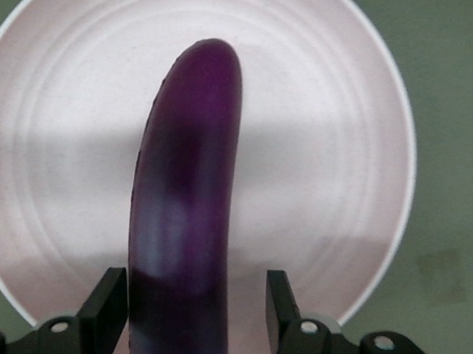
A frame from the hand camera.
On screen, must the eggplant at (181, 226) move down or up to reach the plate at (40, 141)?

up

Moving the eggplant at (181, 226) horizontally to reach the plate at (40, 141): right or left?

left

